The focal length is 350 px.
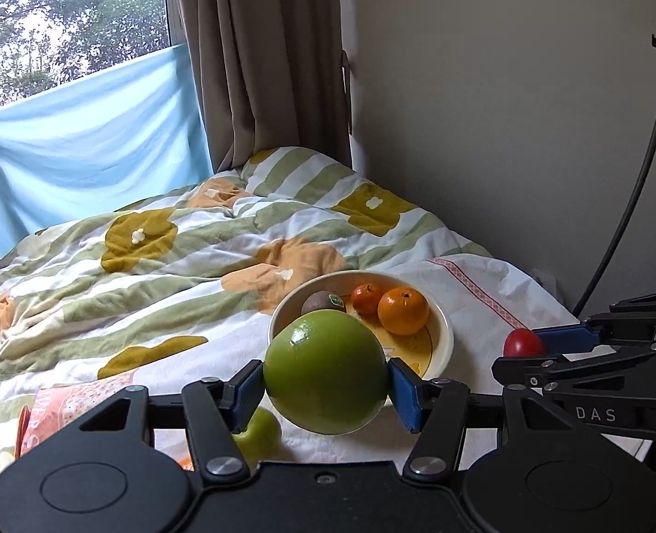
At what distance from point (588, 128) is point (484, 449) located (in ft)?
2.450

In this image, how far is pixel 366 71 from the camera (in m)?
1.210

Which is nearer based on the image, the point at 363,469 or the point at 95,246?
the point at 363,469

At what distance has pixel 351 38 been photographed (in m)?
1.195

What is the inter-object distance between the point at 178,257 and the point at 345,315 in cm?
78.1

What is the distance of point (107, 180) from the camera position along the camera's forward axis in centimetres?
122.0

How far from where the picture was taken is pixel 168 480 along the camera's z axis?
0.166ft

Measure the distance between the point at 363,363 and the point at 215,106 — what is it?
4.138 ft

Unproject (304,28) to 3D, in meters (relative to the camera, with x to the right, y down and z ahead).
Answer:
(-0.092, -0.947, 1.129)

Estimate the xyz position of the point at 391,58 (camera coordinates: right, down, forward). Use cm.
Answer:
(22.8, -75.4, 107.2)

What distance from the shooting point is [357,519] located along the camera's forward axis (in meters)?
0.046

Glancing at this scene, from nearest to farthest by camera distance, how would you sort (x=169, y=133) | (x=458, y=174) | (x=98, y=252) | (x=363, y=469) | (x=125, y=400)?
(x=363, y=469) < (x=125, y=400) < (x=98, y=252) < (x=458, y=174) < (x=169, y=133)

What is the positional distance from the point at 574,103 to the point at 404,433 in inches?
31.63

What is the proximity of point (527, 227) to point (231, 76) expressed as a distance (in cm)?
106.9

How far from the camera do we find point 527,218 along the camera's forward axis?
847 mm

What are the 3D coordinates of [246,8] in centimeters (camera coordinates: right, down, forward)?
(-27.7, -90.4, 92.9)

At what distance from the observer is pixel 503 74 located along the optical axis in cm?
73.4

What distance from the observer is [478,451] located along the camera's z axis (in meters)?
0.266

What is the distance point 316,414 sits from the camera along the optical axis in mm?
122

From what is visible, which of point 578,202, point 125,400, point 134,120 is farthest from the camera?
point 134,120

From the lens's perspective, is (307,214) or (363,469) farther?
(307,214)

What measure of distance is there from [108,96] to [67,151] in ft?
0.919
